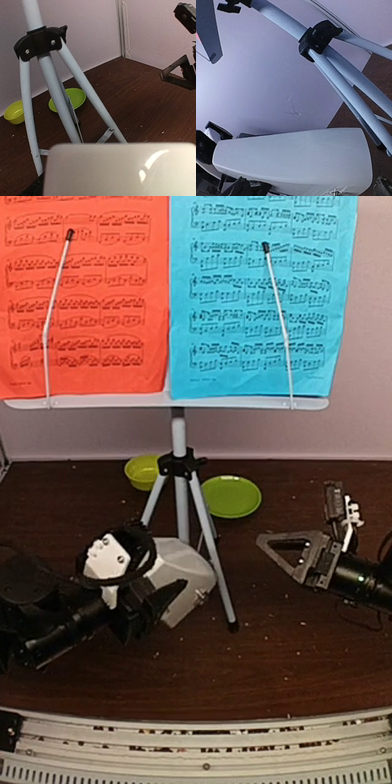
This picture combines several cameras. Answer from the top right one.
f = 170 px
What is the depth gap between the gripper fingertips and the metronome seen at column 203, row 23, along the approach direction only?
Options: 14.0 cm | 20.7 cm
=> 14.0 cm
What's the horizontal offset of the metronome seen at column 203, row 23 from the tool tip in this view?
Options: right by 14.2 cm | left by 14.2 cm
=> left by 14.2 cm
